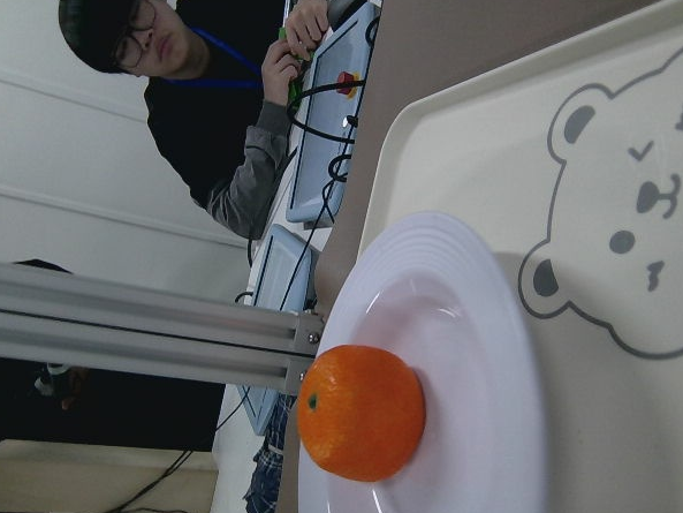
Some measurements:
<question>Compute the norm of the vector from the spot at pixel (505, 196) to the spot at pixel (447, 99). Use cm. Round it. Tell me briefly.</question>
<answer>They're about 9 cm apart.</answer>
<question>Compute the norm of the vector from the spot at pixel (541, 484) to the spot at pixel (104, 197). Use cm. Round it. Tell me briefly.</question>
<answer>They're about 237 cm apart.</answer>
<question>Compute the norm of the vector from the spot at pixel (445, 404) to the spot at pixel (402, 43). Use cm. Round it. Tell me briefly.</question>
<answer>They're about 29 cm apart.</answer>
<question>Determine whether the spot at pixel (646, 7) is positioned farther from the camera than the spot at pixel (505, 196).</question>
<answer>no</answer>
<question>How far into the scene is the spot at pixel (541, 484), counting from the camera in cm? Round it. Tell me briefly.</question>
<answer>18 cm or so.</answer>
